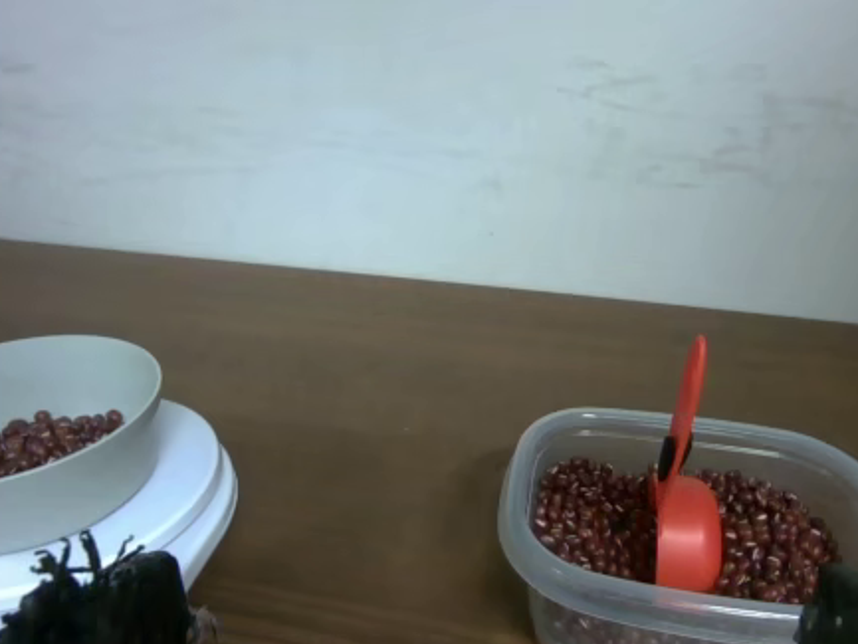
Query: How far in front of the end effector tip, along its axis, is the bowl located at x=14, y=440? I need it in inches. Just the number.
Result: 7.3
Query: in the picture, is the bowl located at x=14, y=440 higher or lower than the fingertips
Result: higher
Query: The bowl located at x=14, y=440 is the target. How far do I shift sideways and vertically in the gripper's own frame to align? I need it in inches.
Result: left 9.2 and down 3.6
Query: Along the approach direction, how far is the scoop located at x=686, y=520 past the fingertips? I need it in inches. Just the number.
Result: 5.6
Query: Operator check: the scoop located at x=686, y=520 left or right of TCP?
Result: right
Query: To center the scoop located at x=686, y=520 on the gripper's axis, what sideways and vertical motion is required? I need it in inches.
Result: right 2.9 and down 4.0
